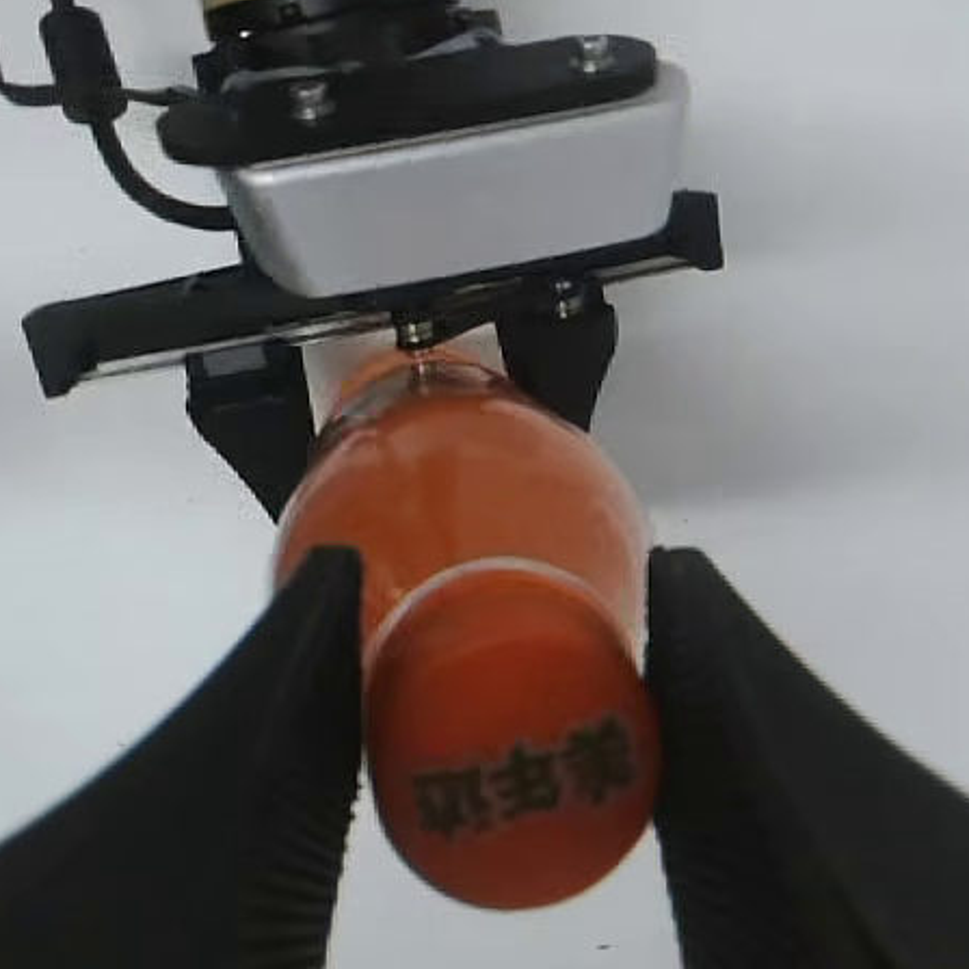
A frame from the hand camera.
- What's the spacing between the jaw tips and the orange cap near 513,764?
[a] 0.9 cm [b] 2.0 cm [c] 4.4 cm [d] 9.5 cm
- [b]
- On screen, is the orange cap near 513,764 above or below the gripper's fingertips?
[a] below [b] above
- [a]
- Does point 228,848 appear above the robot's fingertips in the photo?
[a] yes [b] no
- [b]
